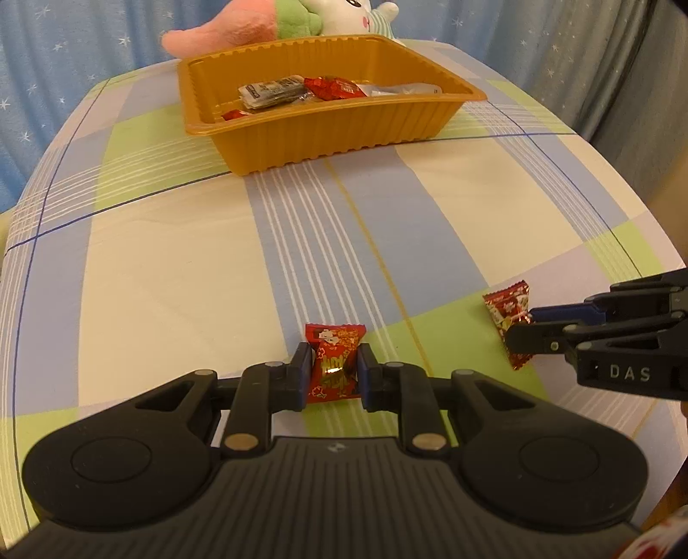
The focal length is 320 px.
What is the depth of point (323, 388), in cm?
14.8
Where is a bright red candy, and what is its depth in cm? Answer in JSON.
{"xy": [333, 366], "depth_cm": 14.8}
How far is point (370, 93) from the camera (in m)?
0.32
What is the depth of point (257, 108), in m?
0.31
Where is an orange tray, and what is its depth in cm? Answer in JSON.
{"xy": [344, 128], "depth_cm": 24.8}
